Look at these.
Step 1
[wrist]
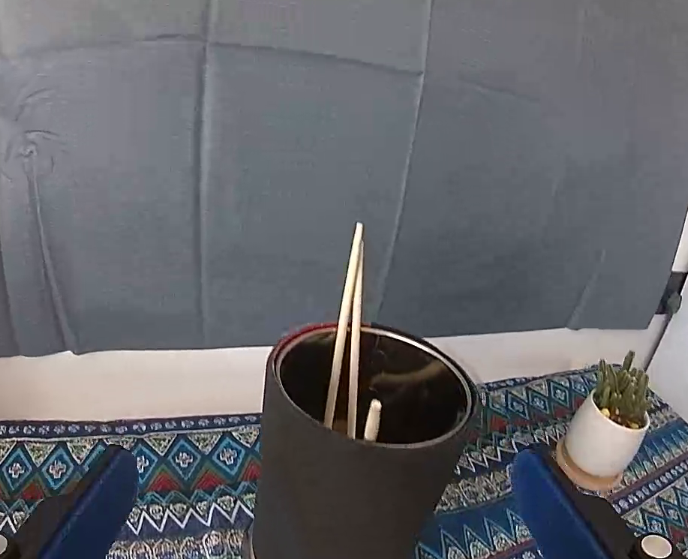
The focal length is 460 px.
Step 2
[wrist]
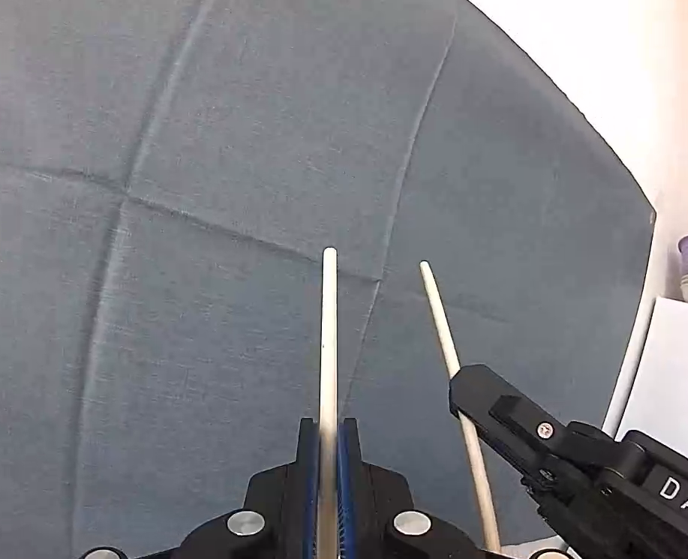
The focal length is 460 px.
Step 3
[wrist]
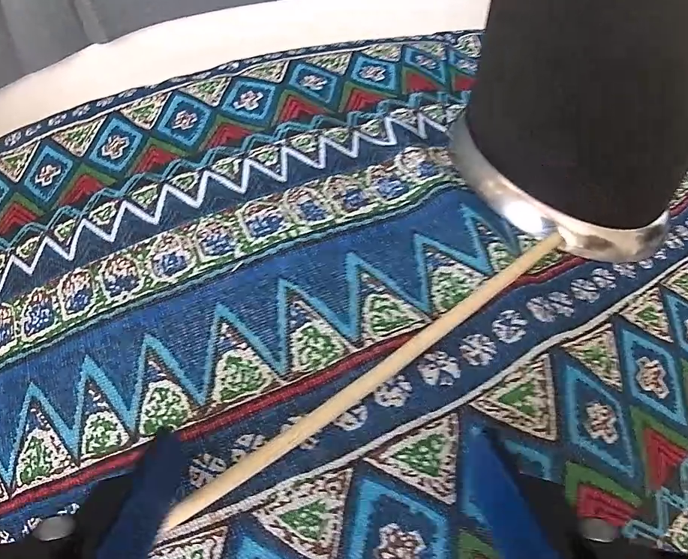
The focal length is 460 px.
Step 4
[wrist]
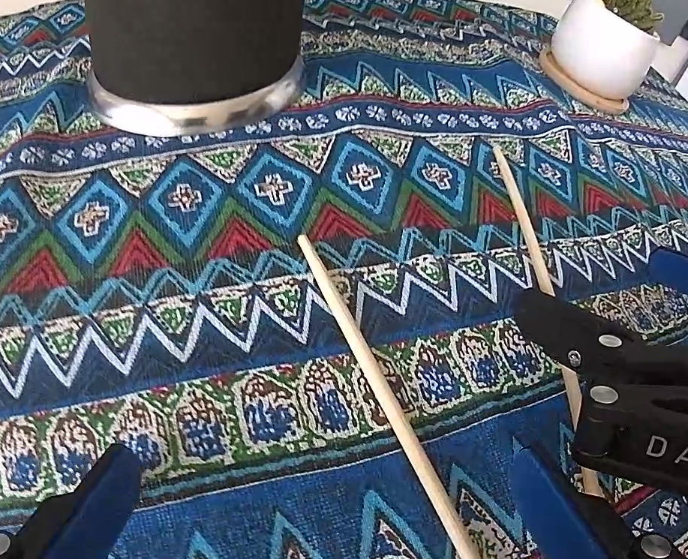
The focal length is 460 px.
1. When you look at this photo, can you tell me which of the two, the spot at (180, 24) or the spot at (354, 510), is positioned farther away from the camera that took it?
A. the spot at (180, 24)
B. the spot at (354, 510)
A
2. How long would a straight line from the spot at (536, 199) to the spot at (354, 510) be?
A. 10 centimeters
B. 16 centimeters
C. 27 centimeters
B
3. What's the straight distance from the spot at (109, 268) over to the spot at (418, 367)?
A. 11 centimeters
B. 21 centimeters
A
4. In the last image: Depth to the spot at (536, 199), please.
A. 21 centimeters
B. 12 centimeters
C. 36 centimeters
A
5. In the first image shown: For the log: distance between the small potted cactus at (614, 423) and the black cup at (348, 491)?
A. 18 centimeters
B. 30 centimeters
B
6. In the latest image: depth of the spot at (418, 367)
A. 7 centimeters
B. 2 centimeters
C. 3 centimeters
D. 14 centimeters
D
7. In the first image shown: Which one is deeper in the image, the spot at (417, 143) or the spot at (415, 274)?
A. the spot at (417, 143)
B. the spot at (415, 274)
B
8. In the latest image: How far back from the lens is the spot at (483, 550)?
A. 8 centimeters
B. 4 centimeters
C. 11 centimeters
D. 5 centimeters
C
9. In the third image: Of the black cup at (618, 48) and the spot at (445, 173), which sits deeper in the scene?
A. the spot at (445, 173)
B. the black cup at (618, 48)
A
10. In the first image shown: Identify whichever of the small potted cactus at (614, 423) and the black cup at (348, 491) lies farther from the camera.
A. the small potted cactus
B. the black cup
A
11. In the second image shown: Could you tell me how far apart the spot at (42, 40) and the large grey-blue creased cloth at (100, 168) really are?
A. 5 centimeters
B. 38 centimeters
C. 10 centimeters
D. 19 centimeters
C
